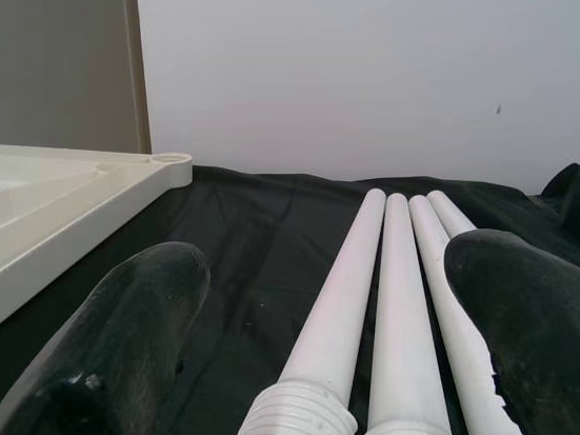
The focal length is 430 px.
Which is farther away in this picture, the spot at (499, 388) or the spot at (340, 327)?
Answer:
spot at (340, 327)
Is the spot at (547, 338) nearer to the point the photo was taken from than the spot at (476, 123)? True or false?
Answer:
True
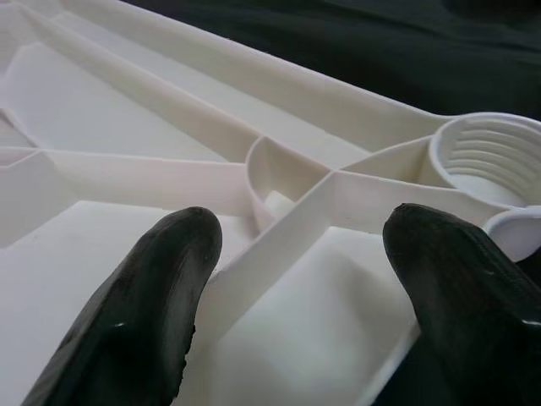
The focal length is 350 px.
Which is farther away in this picture, the spot at (188, 301) or the spot at (151, 106)?
Answer:
spot at (151, 106)
Is the spot at (500, 210) nearer to the point the photo was taken from than the spot at (314, 143)? True or false?
Answer:
True
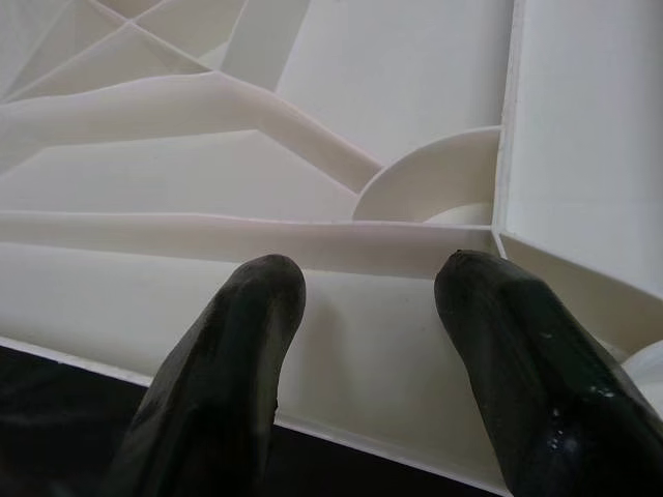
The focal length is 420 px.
Which is farther away in this picture, the spot at (603, 95) or the spot at (505, 459)?
Answer:
spot at (603, 95)
Is the spot at (329, 175) nearer to the point the photo was taken from than the spot at (624, 226)? True or false?
Answer:
False
